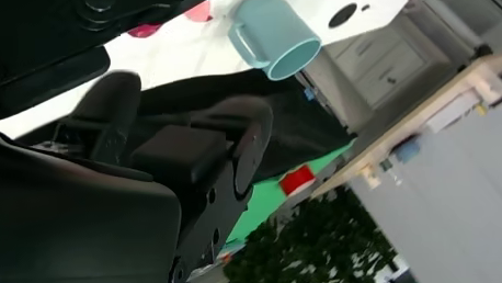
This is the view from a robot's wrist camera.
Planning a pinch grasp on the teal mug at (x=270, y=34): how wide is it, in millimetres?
It measures about 112 mm.

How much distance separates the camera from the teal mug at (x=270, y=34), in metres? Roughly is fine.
About 0.51 m from the camera.

